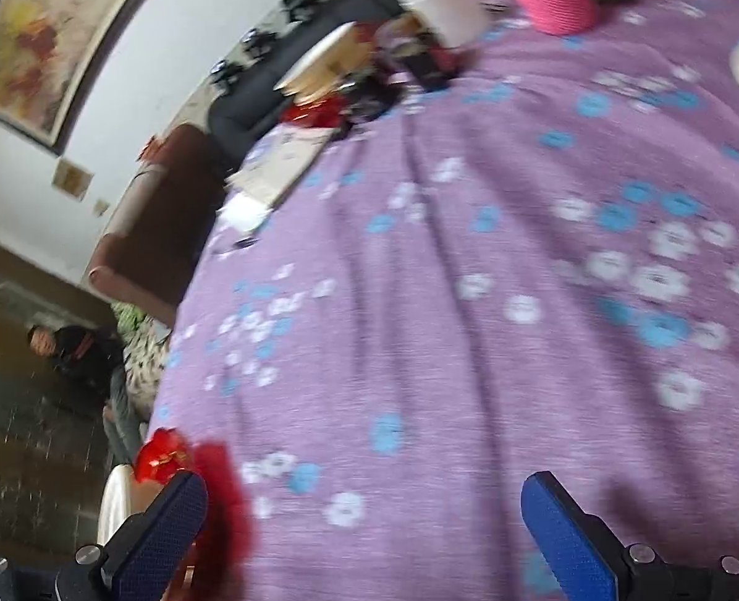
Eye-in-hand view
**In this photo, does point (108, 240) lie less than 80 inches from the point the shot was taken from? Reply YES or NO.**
YES

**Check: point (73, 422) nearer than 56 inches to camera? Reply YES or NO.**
NO

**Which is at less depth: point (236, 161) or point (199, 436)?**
point (199, 436)

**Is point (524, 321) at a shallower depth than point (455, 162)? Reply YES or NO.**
YES

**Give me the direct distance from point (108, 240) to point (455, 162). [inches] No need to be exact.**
55

